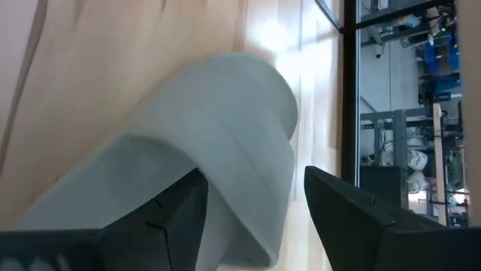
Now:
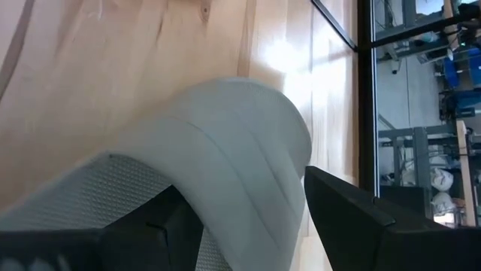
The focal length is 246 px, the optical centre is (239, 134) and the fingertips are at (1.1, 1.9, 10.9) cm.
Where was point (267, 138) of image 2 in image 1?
[263, 111]
